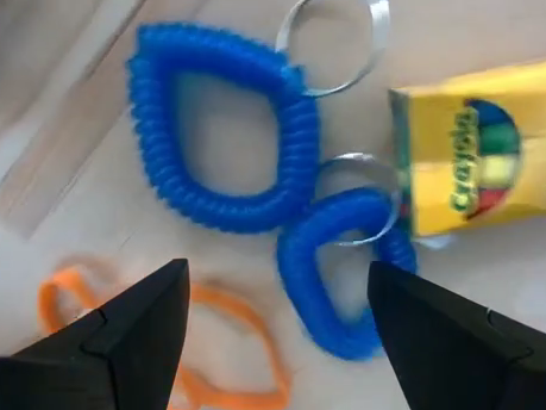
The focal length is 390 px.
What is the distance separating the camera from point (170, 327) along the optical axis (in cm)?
8.4

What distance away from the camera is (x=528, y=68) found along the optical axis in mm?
93

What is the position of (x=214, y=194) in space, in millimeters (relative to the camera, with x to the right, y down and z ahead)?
(-16, -3, 105)

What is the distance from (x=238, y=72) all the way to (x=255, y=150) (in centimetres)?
2.3

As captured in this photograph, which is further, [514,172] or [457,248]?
[457,248]

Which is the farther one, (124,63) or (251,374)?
(251,374)

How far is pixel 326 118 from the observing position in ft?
0.349

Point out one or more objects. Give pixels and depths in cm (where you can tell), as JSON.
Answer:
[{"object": "yellow crayon box", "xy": [507, 149], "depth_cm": 9.7}, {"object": "small coil", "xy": [336, 280], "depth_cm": 12.7}, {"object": "orange band", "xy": [214, 351]}]

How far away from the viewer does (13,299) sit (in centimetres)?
12.1

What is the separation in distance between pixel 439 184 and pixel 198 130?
6.3 centimetres

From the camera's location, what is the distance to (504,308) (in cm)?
13.8

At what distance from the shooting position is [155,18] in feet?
0.304

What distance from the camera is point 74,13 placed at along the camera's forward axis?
9.1cm

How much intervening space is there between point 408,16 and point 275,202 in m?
0.056

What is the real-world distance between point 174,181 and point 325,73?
48 mm

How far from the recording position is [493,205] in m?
0.102

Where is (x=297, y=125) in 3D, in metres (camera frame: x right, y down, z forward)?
(0.006, -0.020, 0.097)
